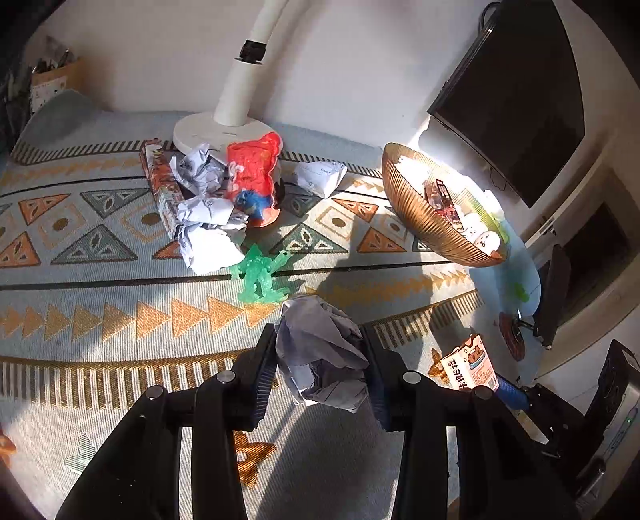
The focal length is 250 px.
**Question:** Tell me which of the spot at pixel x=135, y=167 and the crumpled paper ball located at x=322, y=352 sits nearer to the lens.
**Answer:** The crumpled paper ball located at x=322, y=352.

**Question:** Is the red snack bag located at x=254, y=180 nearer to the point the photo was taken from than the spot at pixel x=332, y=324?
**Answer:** Nope.

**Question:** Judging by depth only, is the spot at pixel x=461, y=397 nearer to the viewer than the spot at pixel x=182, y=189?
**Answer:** Yep.

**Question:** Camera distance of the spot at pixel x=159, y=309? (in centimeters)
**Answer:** 13.8 cm.

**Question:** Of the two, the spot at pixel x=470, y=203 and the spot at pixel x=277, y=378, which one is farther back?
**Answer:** The spot at pixel x=470, y=203.

